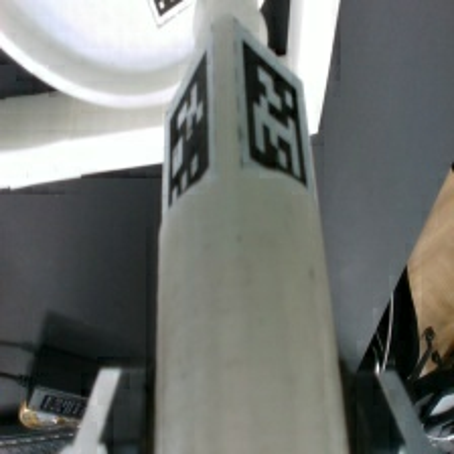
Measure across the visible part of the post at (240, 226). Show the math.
Actual size ≈ 4.3 cm
Opposite edges: (161, 226), (319, 226)
Size in pixels = 319 - 161 = 158 px
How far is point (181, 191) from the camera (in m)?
0.084
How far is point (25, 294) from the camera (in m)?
0.346
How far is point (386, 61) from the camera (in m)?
0.240
